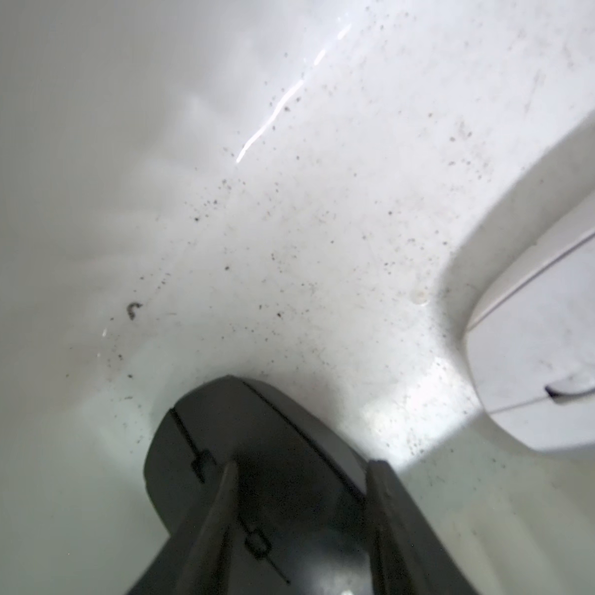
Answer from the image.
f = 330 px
### What is the depth value of the black mouse at (280, 452) (metres)? No need to be exact.
0.09 metres

